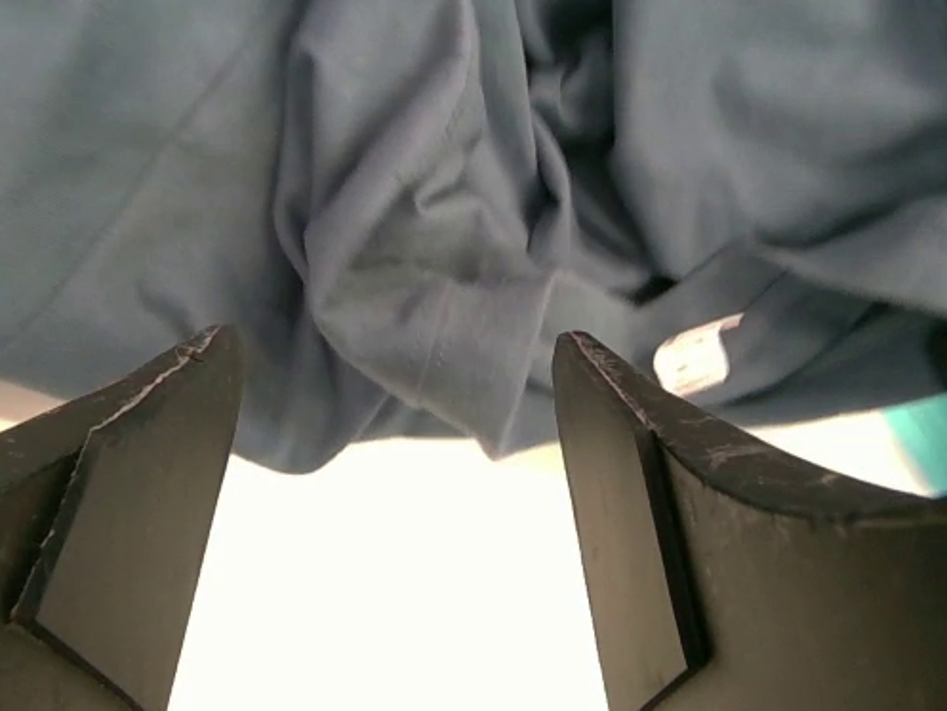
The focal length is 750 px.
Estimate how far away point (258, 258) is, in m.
0.20
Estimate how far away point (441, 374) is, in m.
0.18
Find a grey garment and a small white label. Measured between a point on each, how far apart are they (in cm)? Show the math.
Grey garment: pixel (404, 86), depth: about 18.6 cm
Small white label: pixel (692, 359), depth: about 23.9 cm
Difference in the image plane: about 11.8 cm
Depth difference = 23.9 - 18.6 = 5.3 cm
Straight-line distance = sqrt(difference in the image plane^2 + depth difference^2) = sqrt(11.8^2 + 5.3^2) = 12.9 cm
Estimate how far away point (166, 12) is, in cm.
18.0
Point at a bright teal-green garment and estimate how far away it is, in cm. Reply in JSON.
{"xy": [934, 429], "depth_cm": 36.6}
